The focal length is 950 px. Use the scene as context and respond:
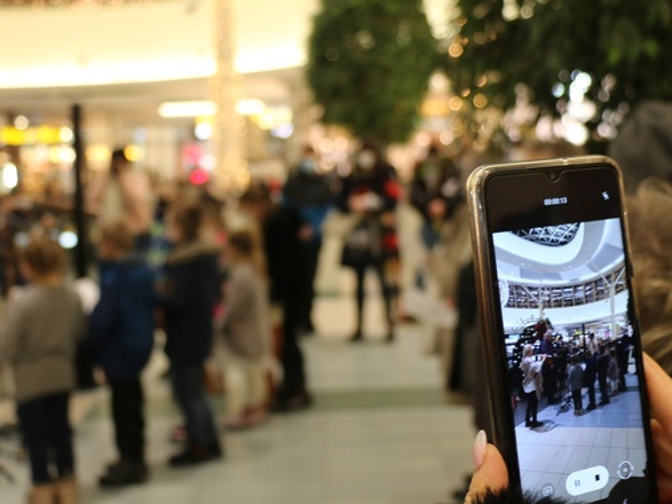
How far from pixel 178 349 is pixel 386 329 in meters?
4.08

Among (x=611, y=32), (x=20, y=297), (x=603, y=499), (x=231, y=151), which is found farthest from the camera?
(x=231, y=151)

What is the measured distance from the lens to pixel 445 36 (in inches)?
146

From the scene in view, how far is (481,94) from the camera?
3.54m

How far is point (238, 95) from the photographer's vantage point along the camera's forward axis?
13.1 metres

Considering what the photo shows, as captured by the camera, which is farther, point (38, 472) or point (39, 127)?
point (39, 127)

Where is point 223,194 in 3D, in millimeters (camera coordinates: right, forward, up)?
(-1302, 10942, 667)

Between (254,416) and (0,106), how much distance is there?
2.79 meters

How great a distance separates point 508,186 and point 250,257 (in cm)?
515

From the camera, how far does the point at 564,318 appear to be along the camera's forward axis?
1.07 meters

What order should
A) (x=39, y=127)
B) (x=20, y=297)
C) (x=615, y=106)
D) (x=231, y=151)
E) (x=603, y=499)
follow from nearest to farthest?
1. (x=603, y=499)
2. (x=615, y=106)
3. (x=20, y=297)
4. (x=39, y=127)
5. (x=231, y=151)

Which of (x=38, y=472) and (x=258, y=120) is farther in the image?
(x=258, y=120)

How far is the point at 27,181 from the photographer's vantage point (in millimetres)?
8116

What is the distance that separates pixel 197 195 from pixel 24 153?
1.36 meters

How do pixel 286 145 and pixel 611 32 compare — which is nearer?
pixel 611 32

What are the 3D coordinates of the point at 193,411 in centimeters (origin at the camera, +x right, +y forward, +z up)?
(-82, 547, -92)

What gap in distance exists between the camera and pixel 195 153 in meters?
20.8

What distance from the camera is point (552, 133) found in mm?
3708

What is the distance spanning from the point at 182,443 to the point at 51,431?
39.5 inches

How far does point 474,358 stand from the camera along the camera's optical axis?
341 cm

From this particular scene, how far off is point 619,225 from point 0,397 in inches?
265

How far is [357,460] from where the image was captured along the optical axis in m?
5.48

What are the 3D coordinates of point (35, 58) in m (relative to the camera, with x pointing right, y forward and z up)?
(-7.16, 22.33, 4.61)
